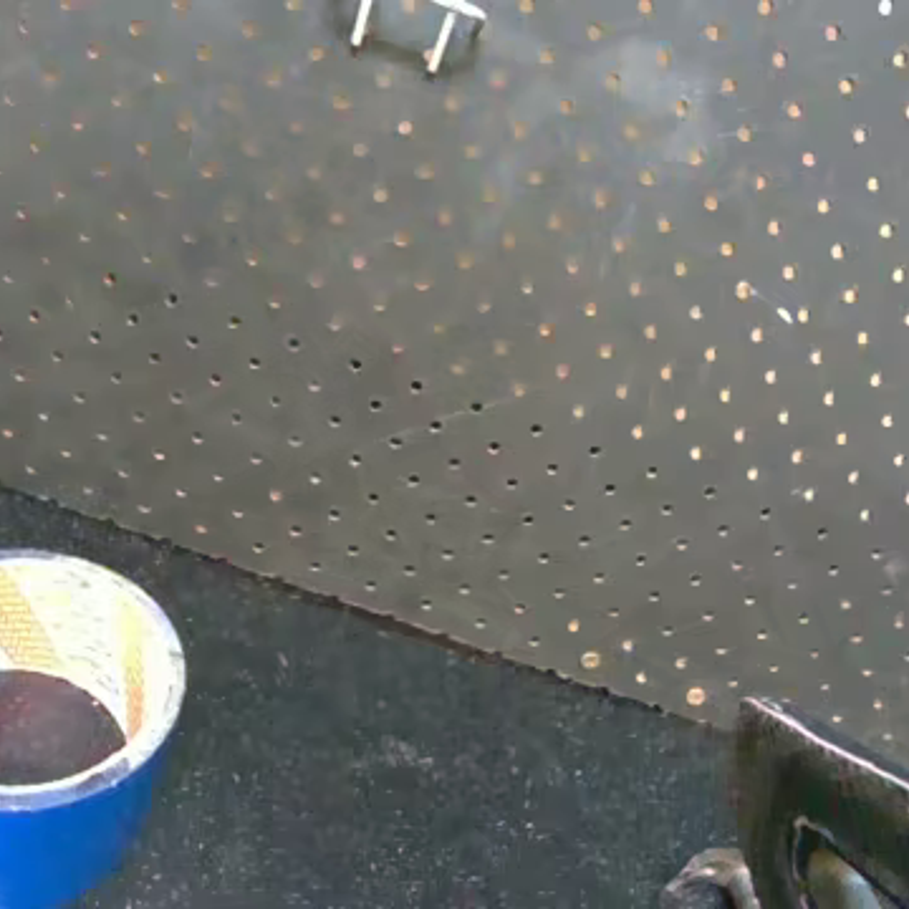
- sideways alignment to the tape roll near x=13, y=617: left by 10.9cm
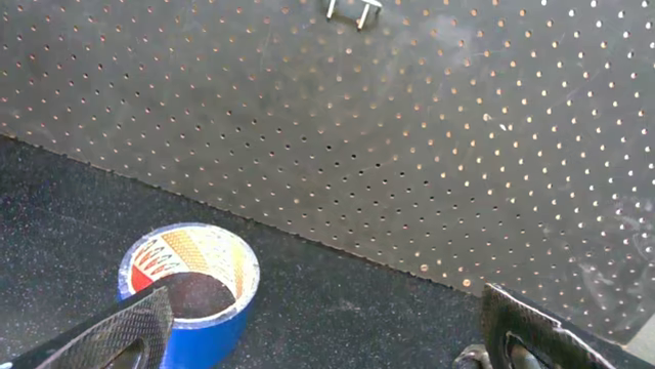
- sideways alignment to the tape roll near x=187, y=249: left by 10.9cm
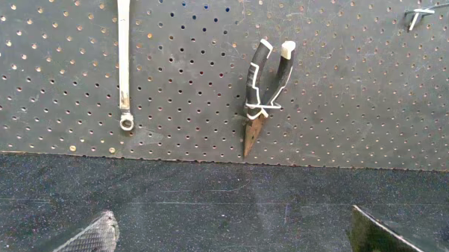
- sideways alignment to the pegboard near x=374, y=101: right by 20.2cm
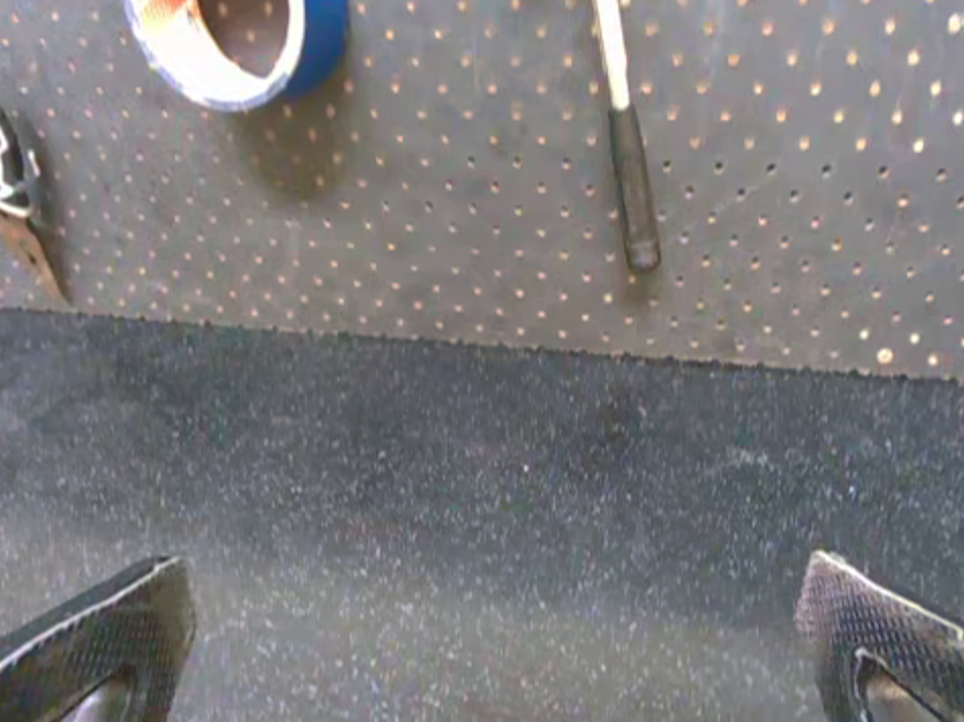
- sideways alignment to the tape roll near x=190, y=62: left by 16.1cm
